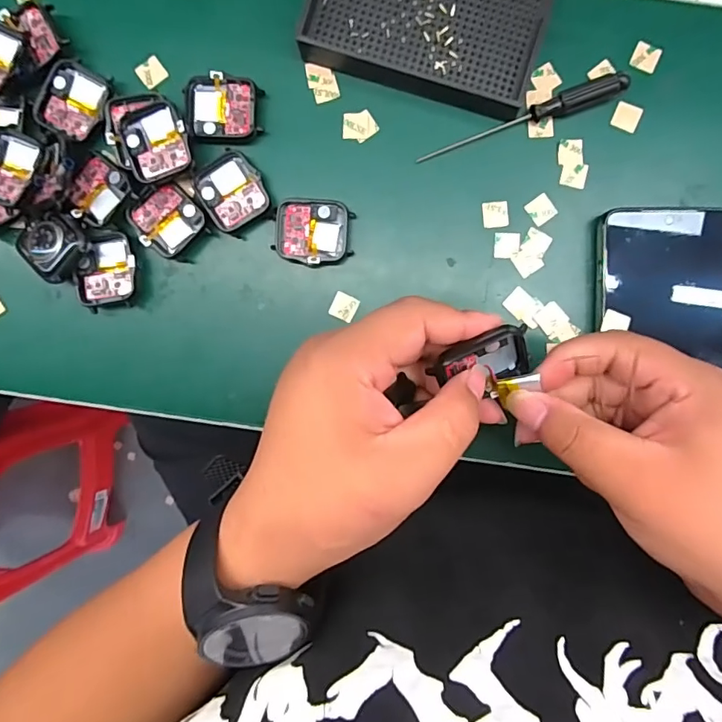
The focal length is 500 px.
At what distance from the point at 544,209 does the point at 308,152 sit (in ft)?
0.492

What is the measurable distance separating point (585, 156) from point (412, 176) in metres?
0.108

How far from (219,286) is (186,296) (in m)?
0.021

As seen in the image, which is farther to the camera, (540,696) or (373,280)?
(373,280)

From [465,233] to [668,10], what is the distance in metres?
0.184

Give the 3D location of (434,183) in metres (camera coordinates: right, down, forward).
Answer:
(0.046, -0.110, 0.298)

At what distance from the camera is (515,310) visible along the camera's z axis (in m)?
0.302

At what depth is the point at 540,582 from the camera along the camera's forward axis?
262mm

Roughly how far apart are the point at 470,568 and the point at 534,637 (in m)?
0.050

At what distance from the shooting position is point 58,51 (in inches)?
11.89

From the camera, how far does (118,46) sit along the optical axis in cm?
30.8

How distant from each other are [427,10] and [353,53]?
50mm

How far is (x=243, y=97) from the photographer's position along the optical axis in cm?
29.8

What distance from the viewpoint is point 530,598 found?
25.4cm

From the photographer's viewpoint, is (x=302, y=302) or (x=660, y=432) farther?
(x=302, y=302)

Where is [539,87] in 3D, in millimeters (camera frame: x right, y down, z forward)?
(110, -169, 289)

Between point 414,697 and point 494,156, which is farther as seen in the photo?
point 494,156

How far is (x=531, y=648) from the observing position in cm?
22.7

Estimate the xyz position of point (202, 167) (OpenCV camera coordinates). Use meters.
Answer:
(-0.095, -0.118, 0.302)

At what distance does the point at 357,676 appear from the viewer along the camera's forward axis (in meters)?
0.213

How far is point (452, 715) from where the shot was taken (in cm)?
19.5
